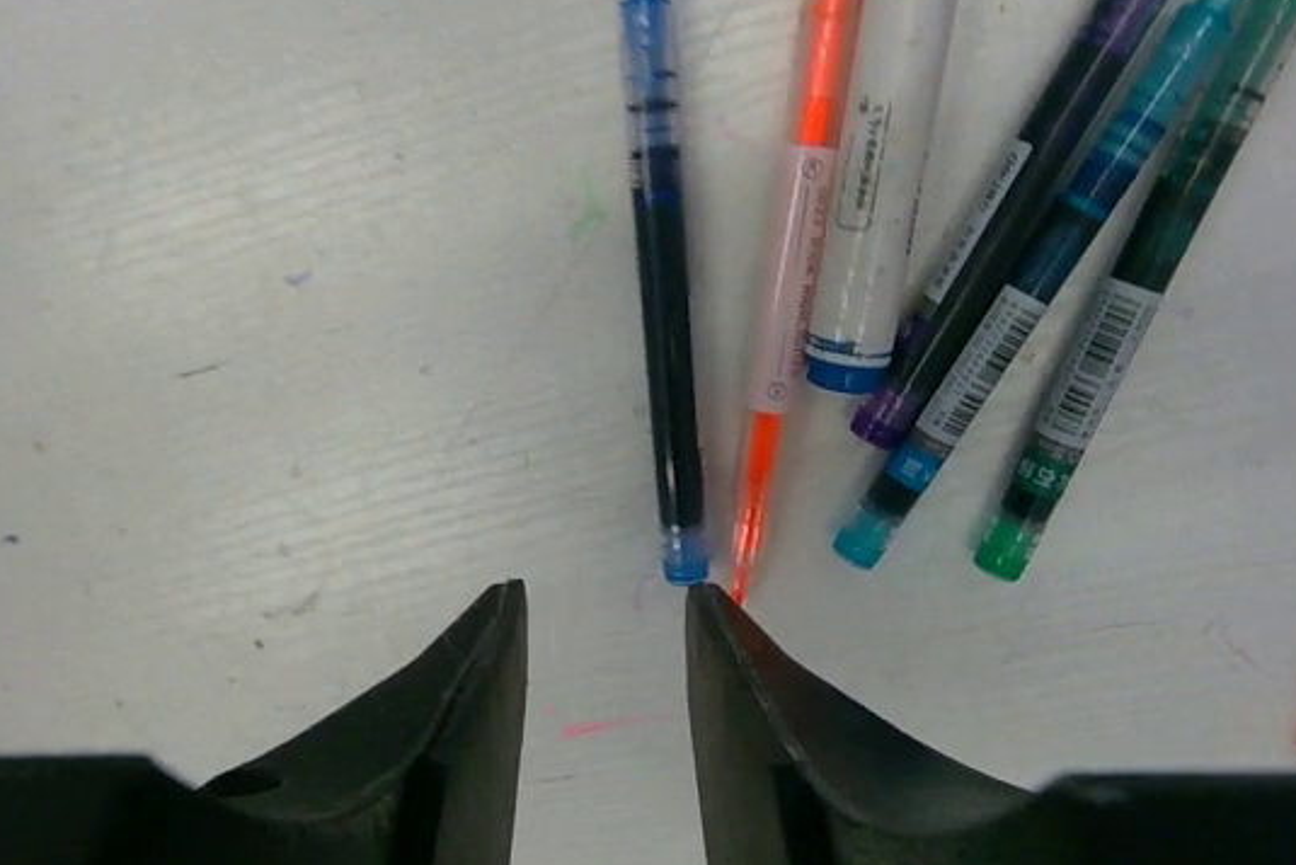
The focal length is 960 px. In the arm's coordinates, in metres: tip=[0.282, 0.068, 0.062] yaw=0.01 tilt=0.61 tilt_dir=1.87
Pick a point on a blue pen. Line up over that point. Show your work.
Blue pen: at (1200, 32)
Spot straight below the gripper: (648, 475)
Error right in the picture ≈ 0.088 m
Error up in the picture ≈ 0.080 m
Picture right, in the arm's axes = (cos(yaw), sin(yaw)) = (cos(0.01), sin(0.01)) = (1.000, 0.010)
Picture up, in the arm's axes = (-sin(yaw), cos(yaw)) = (-0.010, 1.000)
Move = error right × picture right + error up × picture up = 0.088 × (1.000, 0.010) + 0.080 × (-0.010, 1.000) = (0.087, 0.081) m
Target = tip + move = (0.282, 0.068) + (0.087, 0.081) = (0.369, 0.149) m
Distance to move = √(0.087² + 0.081²) = 0.119 m
Lined up already (within 0.02 m)? 0.119 ≥ 0.02, so no
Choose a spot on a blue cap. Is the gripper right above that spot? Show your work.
Blue cap: at (694, 546)
Spot straight below the gripper: (648, 475)
Error right in the picture ≈ 0.009 m
Error up in the picture ≈ -0.015 m
Picture right, in the arm's axes = (cos(yaw), sin(yaw)) = (cos(0.01), sin(0.01)) = (1.000, 0.010)
Picture up, in the arm's axes = (-sin(yaw), cos(yaw)) = (-0.010, 1.000)
Move = error right × picture right + error up × picture up = 0.009 × (1.000, 0.010) + (-0.015) × (-0.010, 1.000) = (0.009, -0.015) m
Target = tip + move = (0.282, 0.068) + (0.009, -0.015) = (0.291, 0.053) m
Distance to move = √(0.009² + (-0.015)²) = 0.017 m
Lined up (within 0.02 m)? 0.017 < 0.02, so yes
